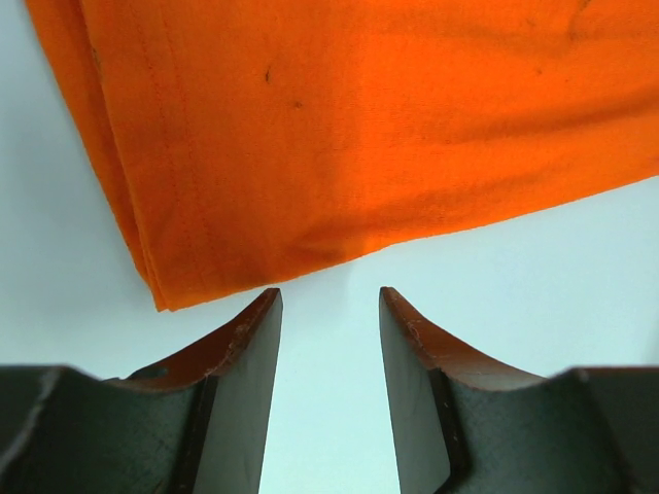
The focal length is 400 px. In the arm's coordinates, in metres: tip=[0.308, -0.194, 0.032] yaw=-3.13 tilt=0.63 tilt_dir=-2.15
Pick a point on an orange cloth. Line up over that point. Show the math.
Orange cloth: at (275, 139)
Spot straight below the gripper: (309, 273)
Error right in the image ≈ -0.011 m
Error up in the image ≈ 0.054 m
Image right, in the arm's axes = (cos(yaw), sin(yaw)) = (cos(-3.13), sin(-3.13)) = (-1.000, -0.012)
Image up, in the arm's axes = (-sin(yaw), cos(yaw)) = (0.012, -1.000)
Move = error right × image right + error up × image up = -0.011 × (-1.000, -0.012) + 0.054 × (0.012, -1.000) = (0.012, -0.054) m
Target = tip + move = (0.308, -0.194) + (0.012, -0.054) = (0.320, -0.248) m
Length of the move = √(0.012² + (-0.054)²) = 0.055 m
Already lined up (within 0.02 m)? 0.055 ≥ 0.02, so no
